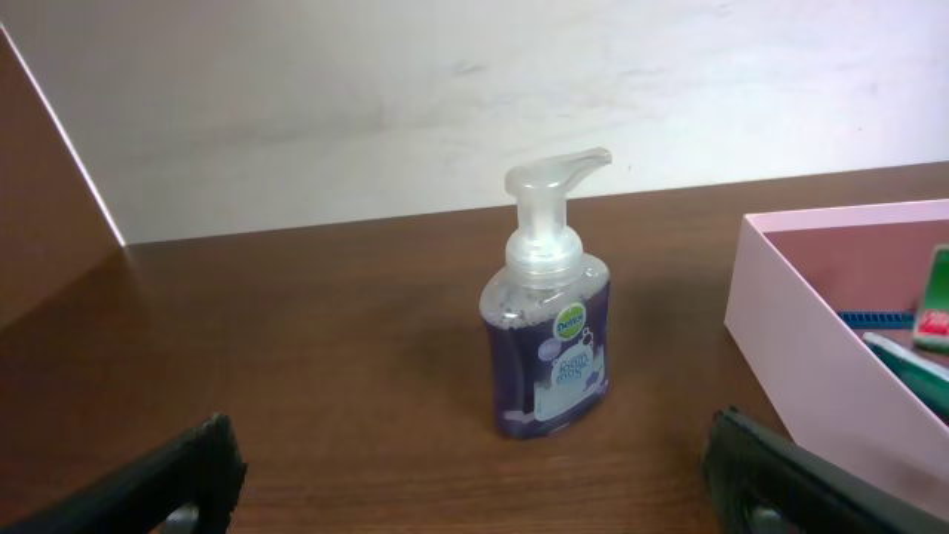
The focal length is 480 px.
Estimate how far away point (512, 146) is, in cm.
59.4
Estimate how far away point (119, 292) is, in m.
0.560
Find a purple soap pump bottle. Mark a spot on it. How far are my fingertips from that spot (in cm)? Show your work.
Where the fingertips would meet: pixel (471, 438), depth: about 9.5 cm
Purple soap pump bottle: pixel (544, 295), depth: about 25.5 cm
Forward = object depth - fingertip depth = 25.5 - 9.5 = 16.0 cm
Right of the fingertips: about 3.7 cm
Down from the fingertips: about -1.9 cm
Straight-line distance = sqrt(forward^2 + right^2 + down^2) = sqrt(16.0^2 + 3.7^2 + (-1.9)^2) = 16.5 cm
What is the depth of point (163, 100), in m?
0.584
